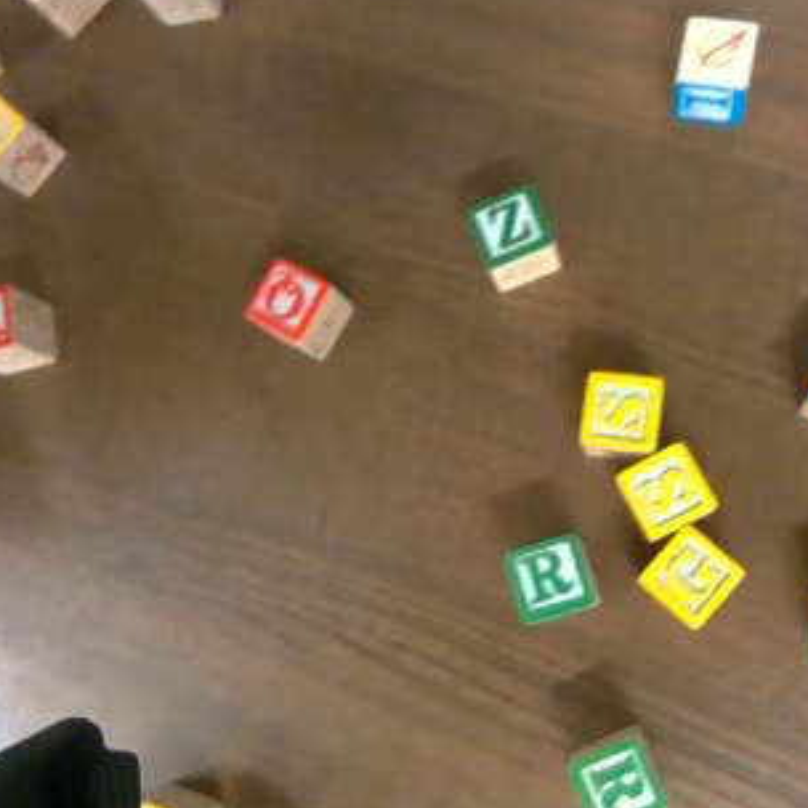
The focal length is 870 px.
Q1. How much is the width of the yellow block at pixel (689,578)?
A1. About 1.2in.

